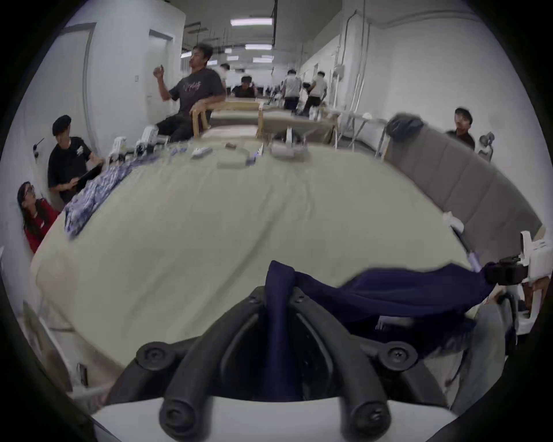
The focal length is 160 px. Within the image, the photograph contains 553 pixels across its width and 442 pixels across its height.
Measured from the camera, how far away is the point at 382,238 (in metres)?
0.386

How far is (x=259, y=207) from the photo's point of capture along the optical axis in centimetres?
43.7

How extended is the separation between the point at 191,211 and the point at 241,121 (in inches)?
69.17

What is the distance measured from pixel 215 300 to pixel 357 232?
1.182ft

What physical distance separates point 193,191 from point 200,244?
0.230m

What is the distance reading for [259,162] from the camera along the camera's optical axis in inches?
26.12

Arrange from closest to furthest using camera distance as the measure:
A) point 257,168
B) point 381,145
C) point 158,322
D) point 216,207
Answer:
point 158,322 → point 216,207 → point 257,168 → point 381,145

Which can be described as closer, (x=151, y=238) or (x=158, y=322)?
(x=158, y=322)

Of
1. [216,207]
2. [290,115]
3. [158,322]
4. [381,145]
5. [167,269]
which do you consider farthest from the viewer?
[381,145]

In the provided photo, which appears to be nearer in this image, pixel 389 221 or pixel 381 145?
pixel 389 221

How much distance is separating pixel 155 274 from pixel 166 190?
332 mm

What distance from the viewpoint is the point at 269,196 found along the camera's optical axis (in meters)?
0.477

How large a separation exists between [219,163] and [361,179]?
0.619m

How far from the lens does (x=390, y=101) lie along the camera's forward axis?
2.018m

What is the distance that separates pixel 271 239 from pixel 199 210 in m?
0.213

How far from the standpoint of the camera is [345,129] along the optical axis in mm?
3099

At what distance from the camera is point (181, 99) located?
1.075 meters

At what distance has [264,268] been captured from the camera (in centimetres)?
30.1

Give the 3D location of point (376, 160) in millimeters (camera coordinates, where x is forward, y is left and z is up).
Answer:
(941, -679, 419)

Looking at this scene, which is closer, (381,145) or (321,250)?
(321,250)

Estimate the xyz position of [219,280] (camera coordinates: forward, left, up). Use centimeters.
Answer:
(27.2, 10.2, -10.6)

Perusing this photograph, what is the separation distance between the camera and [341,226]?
0.405 m

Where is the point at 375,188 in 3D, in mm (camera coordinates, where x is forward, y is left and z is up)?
(601, -416, 140)
